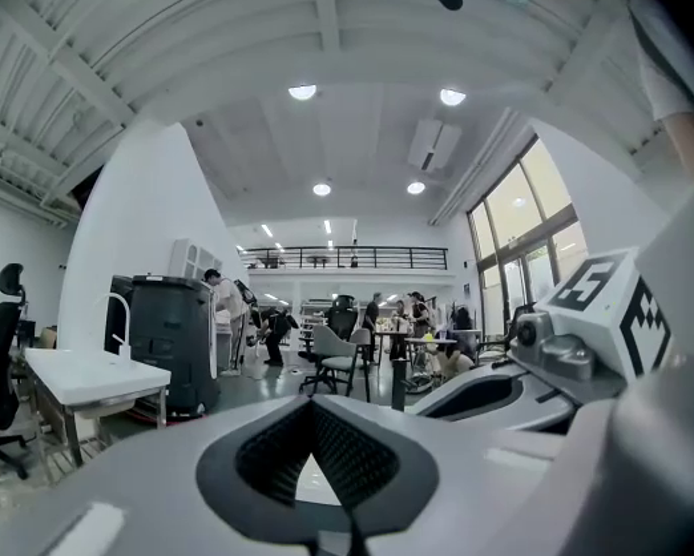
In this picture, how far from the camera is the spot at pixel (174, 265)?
It's 206.6 cm away.
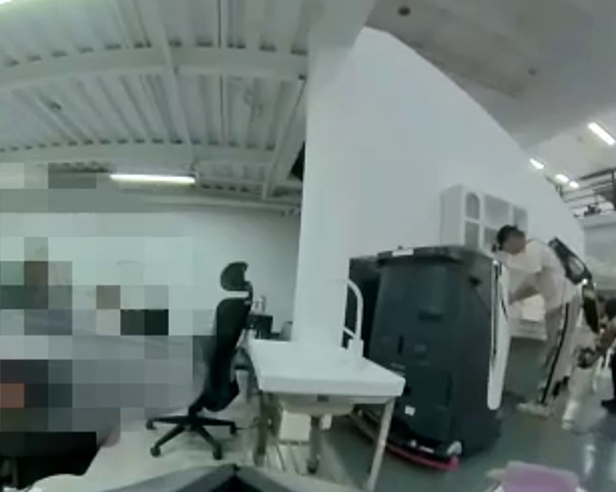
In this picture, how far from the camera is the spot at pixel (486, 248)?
It's 273.6 cm away.
